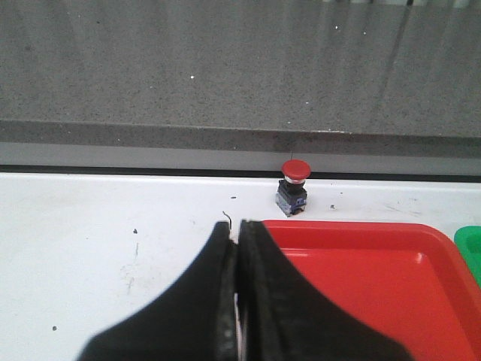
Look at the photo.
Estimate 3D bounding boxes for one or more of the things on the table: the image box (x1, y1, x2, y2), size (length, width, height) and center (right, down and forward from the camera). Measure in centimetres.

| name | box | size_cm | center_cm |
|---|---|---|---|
| small jar with red lid | [276, 159, 311, 217] | [3.5, 3.4, 7.5] | [7.2, 1.5, 51.3] |

